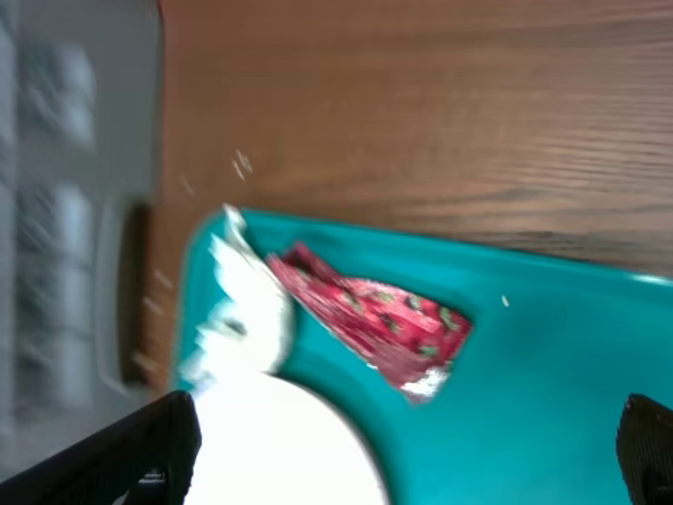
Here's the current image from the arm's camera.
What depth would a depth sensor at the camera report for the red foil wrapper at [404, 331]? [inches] 11.0 inches
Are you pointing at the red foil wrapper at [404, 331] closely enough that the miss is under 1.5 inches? nope
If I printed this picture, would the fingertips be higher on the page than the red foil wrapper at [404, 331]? nope
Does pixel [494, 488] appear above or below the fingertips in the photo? below
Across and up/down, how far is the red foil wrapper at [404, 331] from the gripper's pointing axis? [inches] left by 0.1 inches, then down by 3.5 inches
